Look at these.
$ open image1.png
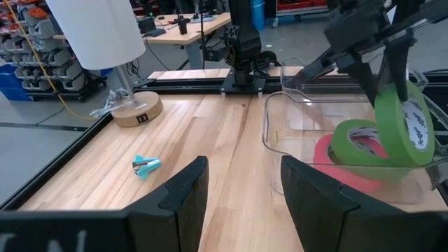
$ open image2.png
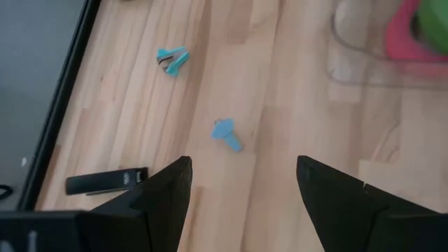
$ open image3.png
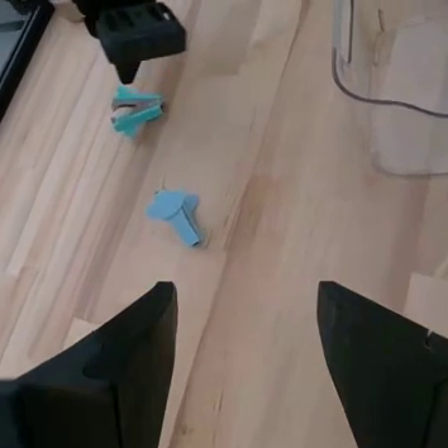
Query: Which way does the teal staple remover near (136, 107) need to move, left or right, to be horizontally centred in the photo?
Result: right
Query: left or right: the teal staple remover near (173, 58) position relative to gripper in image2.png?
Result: left
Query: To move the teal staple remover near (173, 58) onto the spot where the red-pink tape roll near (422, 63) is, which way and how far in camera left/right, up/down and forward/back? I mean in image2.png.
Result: right 0.349m, then down 0.037m, then back 0.106m
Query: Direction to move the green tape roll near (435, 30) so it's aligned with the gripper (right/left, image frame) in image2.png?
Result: left
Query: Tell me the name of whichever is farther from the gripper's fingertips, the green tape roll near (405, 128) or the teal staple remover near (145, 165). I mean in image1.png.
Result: the teal staple remover
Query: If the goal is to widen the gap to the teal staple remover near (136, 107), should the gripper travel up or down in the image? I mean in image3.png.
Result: down
